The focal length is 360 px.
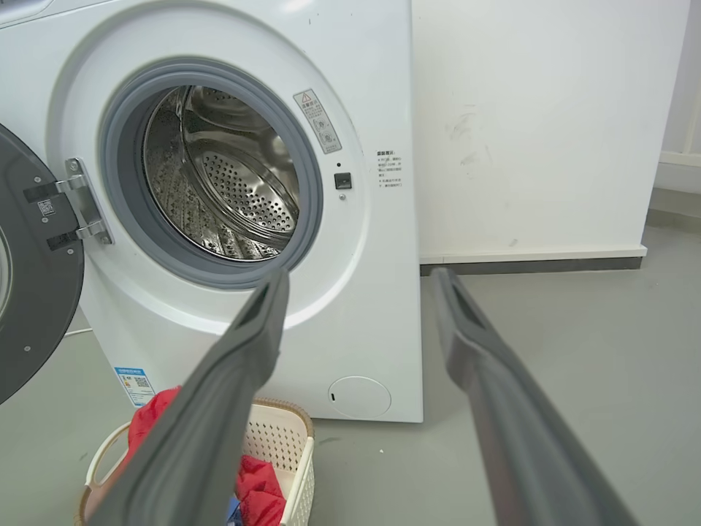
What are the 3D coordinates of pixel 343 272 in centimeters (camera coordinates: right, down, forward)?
(-1.2, 1.3, 55.3)

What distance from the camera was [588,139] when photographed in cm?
92.3

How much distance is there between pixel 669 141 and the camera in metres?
1.24

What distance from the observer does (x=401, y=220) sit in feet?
1.59

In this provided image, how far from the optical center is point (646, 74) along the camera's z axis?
0.83 m

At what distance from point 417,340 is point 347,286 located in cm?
14.6

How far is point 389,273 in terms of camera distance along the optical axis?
1.720 ft

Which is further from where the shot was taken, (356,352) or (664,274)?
(664,274)

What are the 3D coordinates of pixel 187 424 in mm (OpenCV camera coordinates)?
(-30, 30, 66)

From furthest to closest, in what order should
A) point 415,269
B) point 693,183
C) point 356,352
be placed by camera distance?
point 693,183 > point 356,352 > point 415,269

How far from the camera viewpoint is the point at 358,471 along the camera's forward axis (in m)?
0.63

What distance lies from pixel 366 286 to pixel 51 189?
47.8 centimetres

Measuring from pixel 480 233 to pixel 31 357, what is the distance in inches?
41.85

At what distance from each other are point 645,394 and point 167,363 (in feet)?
3.04

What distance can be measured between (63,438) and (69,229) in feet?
1.71

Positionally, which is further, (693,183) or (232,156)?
(693,183)

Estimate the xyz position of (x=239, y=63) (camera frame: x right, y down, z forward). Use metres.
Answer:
(-0.138, -0.248, 0.443)

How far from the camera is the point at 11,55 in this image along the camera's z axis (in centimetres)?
46.2

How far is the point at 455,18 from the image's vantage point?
0.85m

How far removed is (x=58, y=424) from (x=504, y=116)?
4.288 ft

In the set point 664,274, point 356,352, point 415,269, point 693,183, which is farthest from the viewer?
point 693,183

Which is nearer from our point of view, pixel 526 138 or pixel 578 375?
pixel 578 375

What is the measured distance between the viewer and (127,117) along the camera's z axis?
50.3 cm
